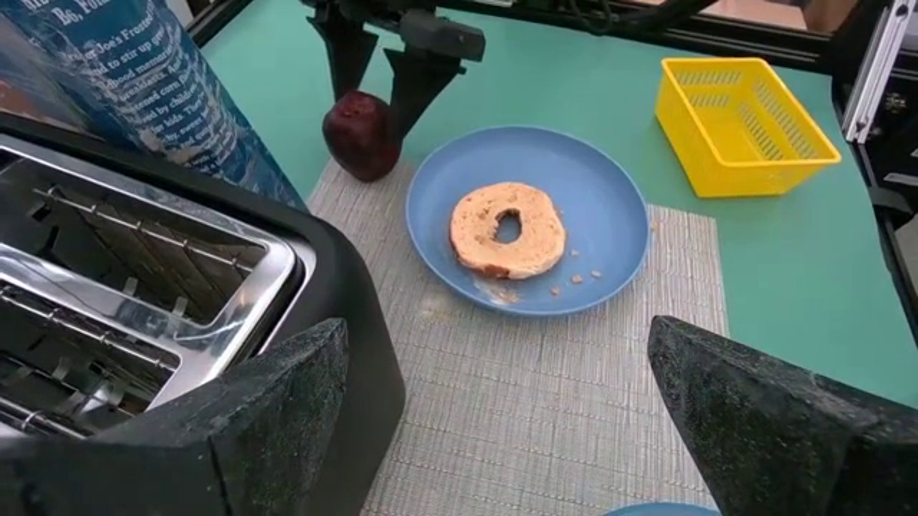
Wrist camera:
The side of the gripper that the light-blue plate seen at <610, 187> is on is the right.
The axial distance from the jaws to the browned bagel seen at <505, 228> is 27 cm.
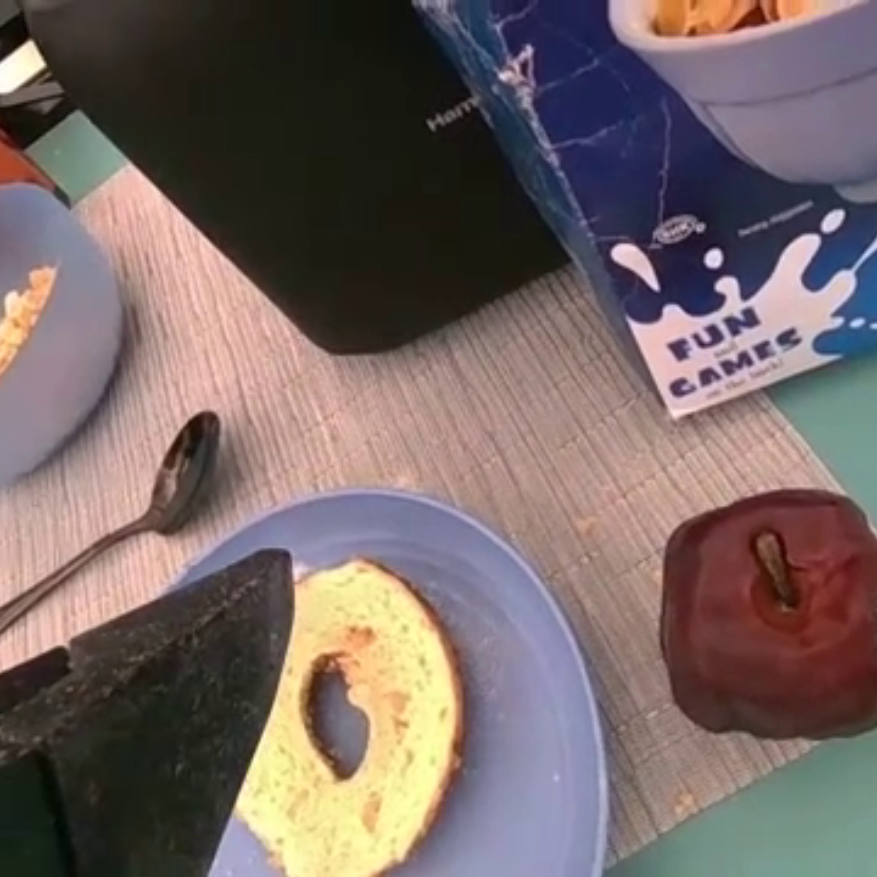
The side of the gripper that the dark red fruit is on is the right.
The axial distance from the jaws to the dark red fruit is 5 cm.
